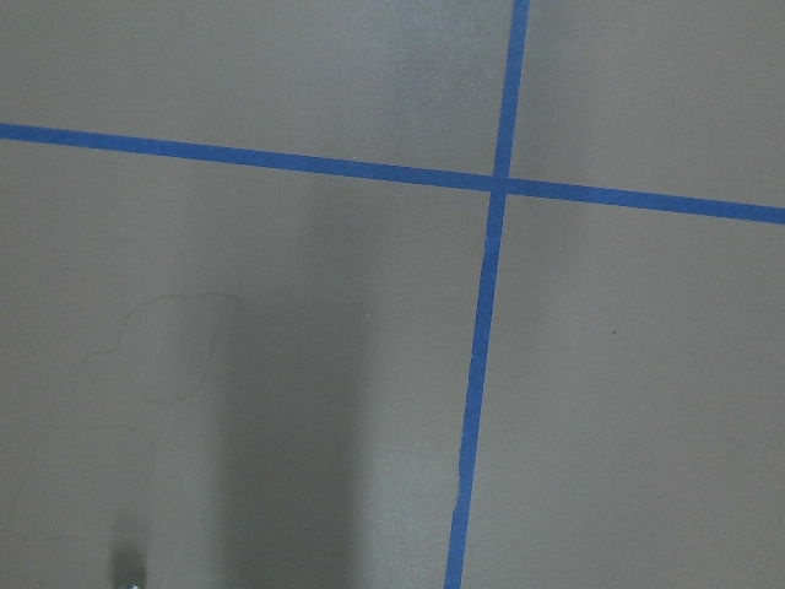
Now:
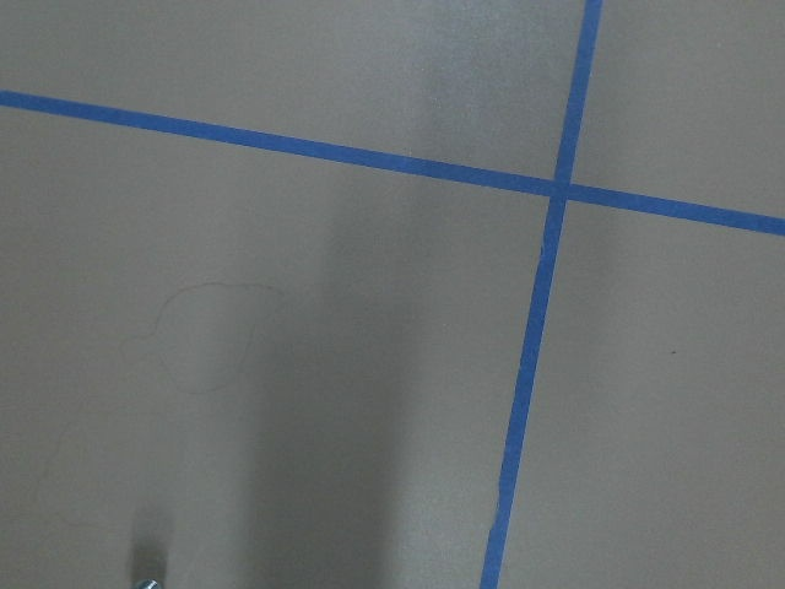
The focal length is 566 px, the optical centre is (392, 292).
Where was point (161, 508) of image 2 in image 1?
[136, 516]
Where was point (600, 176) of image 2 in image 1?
[536, 169]
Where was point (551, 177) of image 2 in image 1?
[490, 172]
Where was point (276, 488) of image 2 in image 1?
[247, 488]
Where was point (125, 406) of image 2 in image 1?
[94, 421]
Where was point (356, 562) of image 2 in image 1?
[328, 552]
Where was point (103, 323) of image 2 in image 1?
[66, 341]
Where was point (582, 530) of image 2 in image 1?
[538, 505]
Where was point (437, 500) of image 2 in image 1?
[401, 487]
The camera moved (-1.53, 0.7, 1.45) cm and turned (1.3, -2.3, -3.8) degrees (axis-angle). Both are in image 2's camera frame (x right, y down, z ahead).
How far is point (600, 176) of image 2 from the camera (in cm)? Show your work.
In image 1: (536, 169)
Lens distortion: small
Corrected for the turn = (536, 169) rotated by (-1.3, 2.3, 3.8) degrees = (567, 192)
Parallax in x = 567 - 600 = -33 px
Pixels from centre = 567 - 392 = 175 px
Depth = (focal length * move right - pixels from centre * move ahead) / parallax = (566 * (-1.53) - 175 * 1.45) / (-33) = (-865.98 - 253.75) / (-33) = -1119.73 / (-33) = 33.9 cm
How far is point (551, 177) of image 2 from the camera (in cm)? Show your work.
In image 1: (490, 172)
Lens distortion: small
Corrected for the turn = (490, 172) rotated by (-1.3, 2.3, 3.8) degrees = (520, 192)
Parallax in x = 520 - 551 = -31 px
Pixels from centre = 520 - 392 = 128 px
Depth = (focal length * move right - pixels from centre * move ahead) / parallax = (566 * (-1.53) - 128 * 1.45) / (-31) = (-865.98 - 185.6) / (-31) = -1051.58 / (-31) = 33.9 cm
